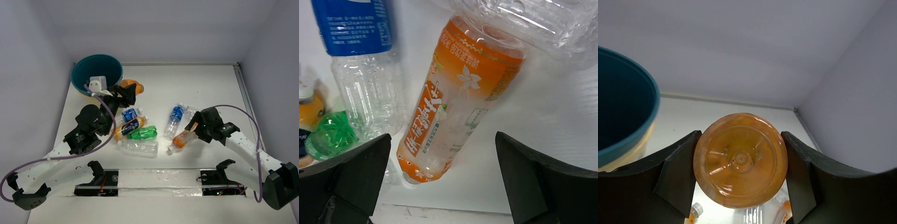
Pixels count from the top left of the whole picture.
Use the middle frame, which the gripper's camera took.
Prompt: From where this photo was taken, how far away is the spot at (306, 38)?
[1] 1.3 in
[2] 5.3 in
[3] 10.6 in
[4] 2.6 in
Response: 3

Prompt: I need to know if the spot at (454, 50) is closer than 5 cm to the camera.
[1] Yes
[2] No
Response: 2

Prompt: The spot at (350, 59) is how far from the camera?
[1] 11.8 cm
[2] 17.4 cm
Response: 2

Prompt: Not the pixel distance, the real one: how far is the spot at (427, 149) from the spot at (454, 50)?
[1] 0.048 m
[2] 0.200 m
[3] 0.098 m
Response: 3

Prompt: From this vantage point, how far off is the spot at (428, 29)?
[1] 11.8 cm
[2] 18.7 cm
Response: 2

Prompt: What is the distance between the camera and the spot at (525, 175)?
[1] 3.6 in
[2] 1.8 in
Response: 1

